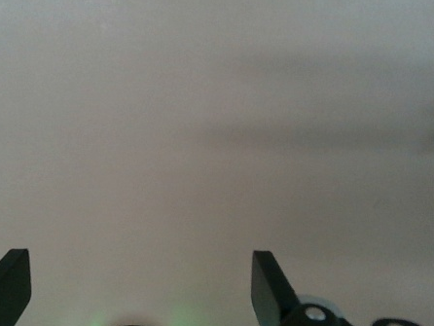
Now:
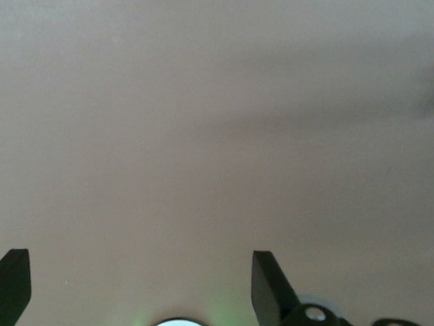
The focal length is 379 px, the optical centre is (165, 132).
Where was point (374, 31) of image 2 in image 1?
[384, 54]
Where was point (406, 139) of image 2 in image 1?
[400, 173]
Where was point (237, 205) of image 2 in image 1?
[213, 219]
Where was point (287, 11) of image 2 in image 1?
[294, 19]
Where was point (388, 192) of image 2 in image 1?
[374, 225]
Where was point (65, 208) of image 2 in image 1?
[30, 198]
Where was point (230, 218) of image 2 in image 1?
[203, 231]
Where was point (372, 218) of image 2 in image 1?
[352, 250]
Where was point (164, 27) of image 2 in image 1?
[159, 19]
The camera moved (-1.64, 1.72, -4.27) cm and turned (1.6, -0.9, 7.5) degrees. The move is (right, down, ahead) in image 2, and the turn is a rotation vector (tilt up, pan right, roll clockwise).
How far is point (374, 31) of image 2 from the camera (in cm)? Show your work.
In image 1: (384, 54)
Lens distortion: small
Corrected for the turn = (384, 54) rotated by (-1.6, 0.9, -7.5) degrees = (379, 36)
Shift in x = 379 - 374 = 5 px, too small to triangulate
Depth ≈ 53.4 cm
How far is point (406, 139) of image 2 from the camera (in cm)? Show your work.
In image 1: (400, 173)
Lens distortion: small
Corrected for the turn = (400, 173) rotated by (-1.6, 0.9, -7.5) degrees = (413, 152)
Shift in y = 152 - 139 = 13 px
Pixels from centre = 152 - 132 = 20 px
Depth = (focal length * move down - pixels from centre * move ahead) / shift = (379 * 1.72 - 20 * (-4.27)) / 13 = (651.88 - (-85.4)) / 13 = 737.28 / 13 = 56.7 cm
